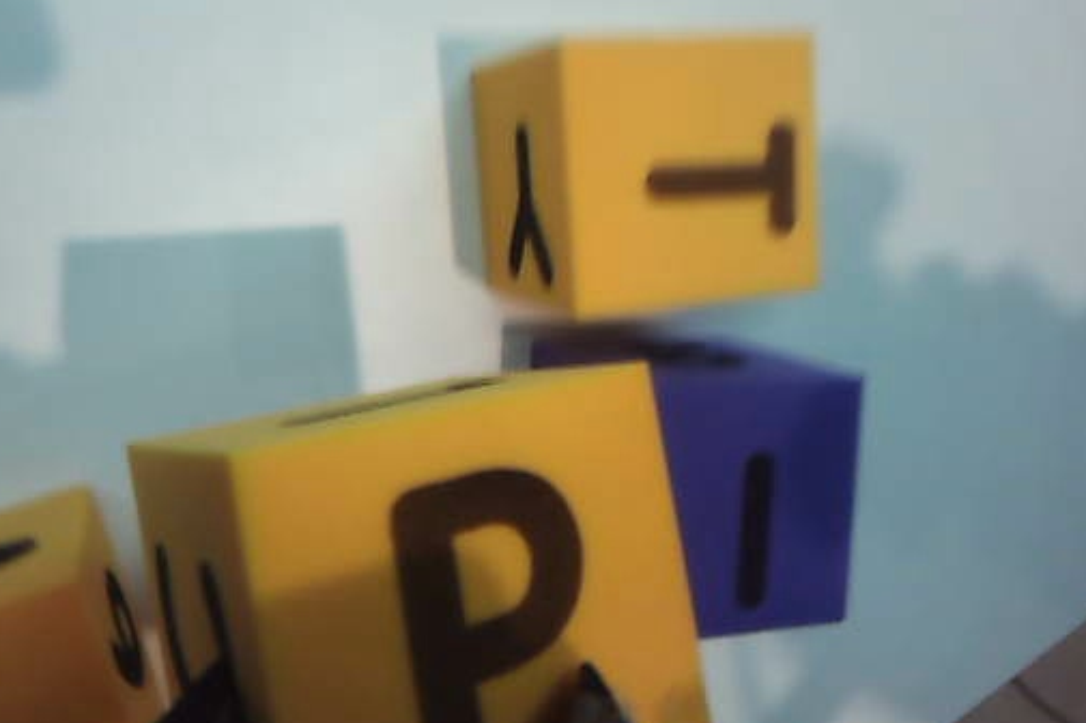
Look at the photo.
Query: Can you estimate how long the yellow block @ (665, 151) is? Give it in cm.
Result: My estimate is 6.6 centimetres.
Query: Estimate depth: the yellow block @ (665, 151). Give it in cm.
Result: 17.1 centimetres, roughly.
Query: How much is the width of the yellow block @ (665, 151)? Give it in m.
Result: Just about 0.047 metres.
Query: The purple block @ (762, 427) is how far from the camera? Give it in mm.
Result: Maybe 184 millimetres.
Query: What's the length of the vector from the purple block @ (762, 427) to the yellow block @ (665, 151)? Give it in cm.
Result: They're about 5.5 centimetres apart.
